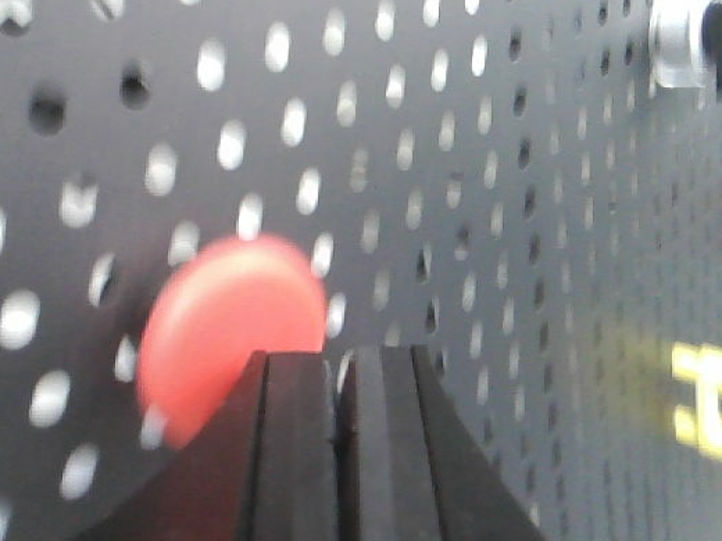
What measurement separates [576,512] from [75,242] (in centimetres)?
20.7

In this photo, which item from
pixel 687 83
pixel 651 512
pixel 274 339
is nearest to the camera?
pixel 274 339

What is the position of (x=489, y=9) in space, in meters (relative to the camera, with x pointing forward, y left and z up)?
(0.178, -0.034, 0.069)

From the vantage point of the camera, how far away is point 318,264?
0.157m

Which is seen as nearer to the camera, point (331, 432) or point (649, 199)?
point (331, 432)

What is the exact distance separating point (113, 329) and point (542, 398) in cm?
14.7

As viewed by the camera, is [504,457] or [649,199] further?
[649,199]

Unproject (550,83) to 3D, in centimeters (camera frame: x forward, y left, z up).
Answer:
(20.5, -5.7, 5.6)

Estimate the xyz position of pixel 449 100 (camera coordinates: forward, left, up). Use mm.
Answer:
(178, -23, 45)

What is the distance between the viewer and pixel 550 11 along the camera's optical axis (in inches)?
7.66

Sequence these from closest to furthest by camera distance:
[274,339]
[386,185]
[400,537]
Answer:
[400,537], [274,339], [386,185]

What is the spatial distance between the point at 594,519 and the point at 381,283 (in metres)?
0.155

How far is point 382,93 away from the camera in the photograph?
162 millimetres

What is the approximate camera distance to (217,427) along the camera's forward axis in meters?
0.088

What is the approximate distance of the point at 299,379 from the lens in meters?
0.102

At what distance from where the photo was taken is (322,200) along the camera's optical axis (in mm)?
156

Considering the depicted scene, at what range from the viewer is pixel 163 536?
0.067 metres

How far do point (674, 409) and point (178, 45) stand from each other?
0.853 ft

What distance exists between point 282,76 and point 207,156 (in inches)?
0.95

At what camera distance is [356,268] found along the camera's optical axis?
16.4 cm

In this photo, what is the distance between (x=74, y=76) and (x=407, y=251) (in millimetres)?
90

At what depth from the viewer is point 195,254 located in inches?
5.49
